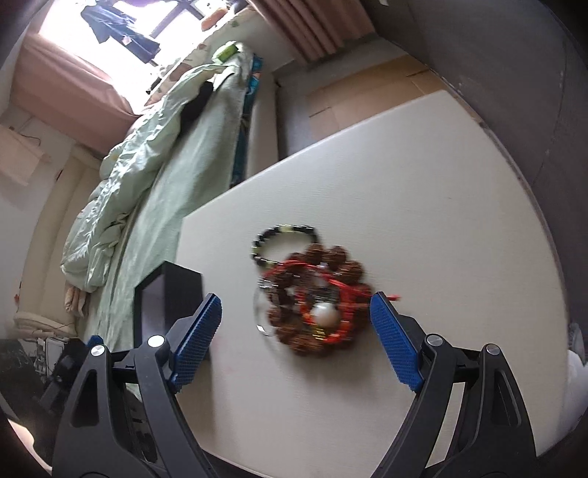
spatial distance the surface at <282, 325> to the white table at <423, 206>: 14.9 cm
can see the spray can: no
